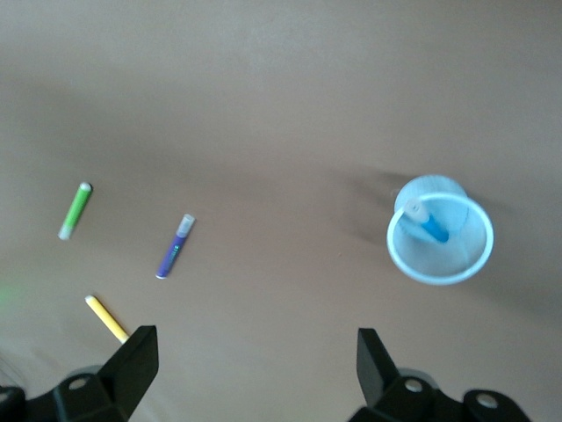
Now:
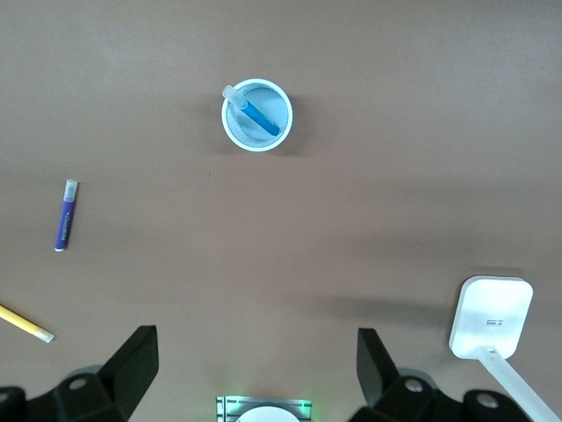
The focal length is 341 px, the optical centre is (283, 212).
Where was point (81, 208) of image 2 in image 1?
[190, 244]
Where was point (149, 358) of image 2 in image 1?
on the gripper
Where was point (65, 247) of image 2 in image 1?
[165, 276]
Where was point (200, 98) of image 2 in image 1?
[357, 169]
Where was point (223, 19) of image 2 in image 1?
[419, 81]
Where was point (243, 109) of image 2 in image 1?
[420, 225]
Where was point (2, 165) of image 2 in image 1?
[128, 181]
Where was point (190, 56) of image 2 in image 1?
[361, 118]
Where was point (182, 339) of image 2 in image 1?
[255, 402]
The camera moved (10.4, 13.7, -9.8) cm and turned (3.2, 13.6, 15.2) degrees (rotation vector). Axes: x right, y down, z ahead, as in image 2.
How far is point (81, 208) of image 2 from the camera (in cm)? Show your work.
Match in image 1: (190, 244)
Lens distortion: small
Without the rotation = (190, 244) rotated by (-3.2, -13.6, -15.2) degrees = (111, 305)
Parallax in y = 305 - 208 = 97 px
Pixels from centre = 305 - 212 = 93 px
Depth = (focal length * move down - pixels from centre * move ahead) / parallax = (341 * 13.7 - 93 * (-9.8)) / 97 = (4671.7 - (-911.4)) / 97 = 5583.1 / 97 = 57.6 cm
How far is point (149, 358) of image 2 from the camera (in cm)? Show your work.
Match in image 1: it moves with the camera, so can't triangulate
Depth by eye: about 14.1 cm
